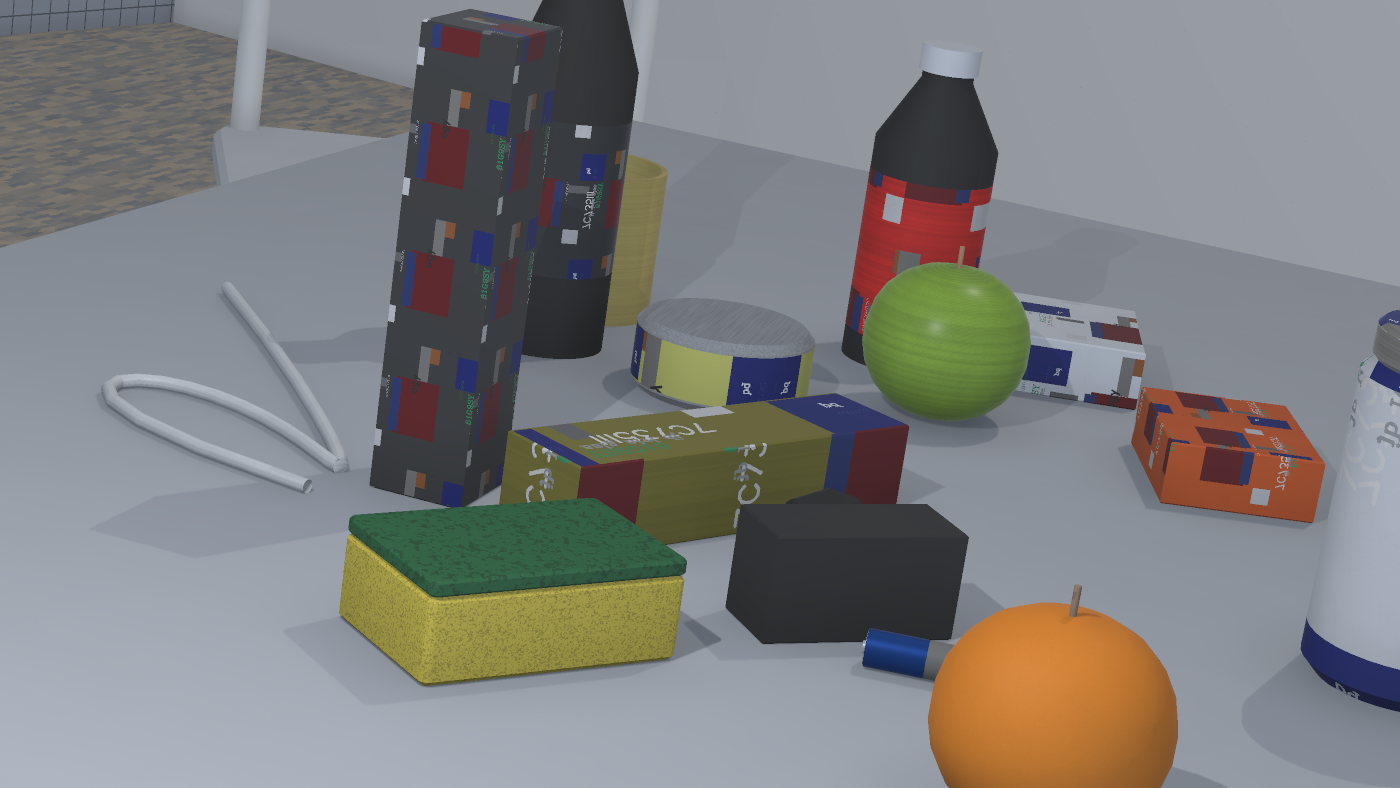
From the lens, the box at (x=464, y=254) is about 44.3 inches away.
The camera sees the can at (x=719, y=353) at a depth of 51.9 inches.
Of the bottle at (x=924, y=181) and the point at (x=133, y=606), the shallower in depth is the point at (x=133, y=606).
The camera sees the point at (x=918, y=310) at a depth of 52.6 inches.
